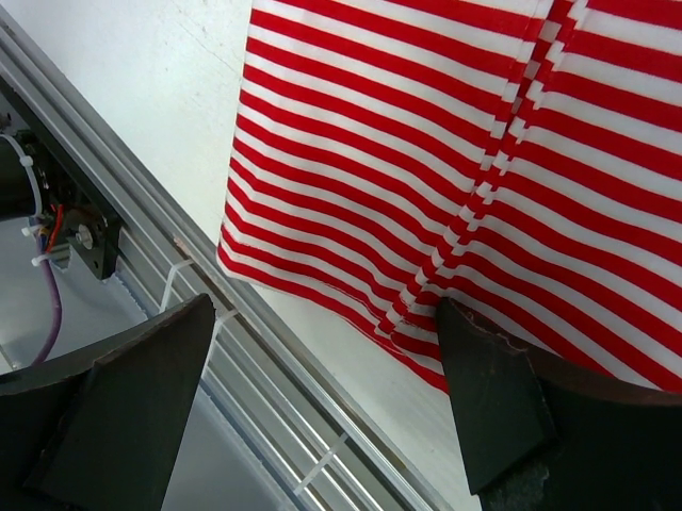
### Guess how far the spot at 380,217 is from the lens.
150 millimetres.

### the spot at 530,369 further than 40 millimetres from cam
Yep.

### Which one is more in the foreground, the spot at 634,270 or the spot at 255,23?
The spot at 634,270.

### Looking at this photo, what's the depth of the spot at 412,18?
120 millimetres.

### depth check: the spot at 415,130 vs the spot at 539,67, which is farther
The spot at 415,130.

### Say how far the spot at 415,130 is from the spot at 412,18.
31 millimetres.

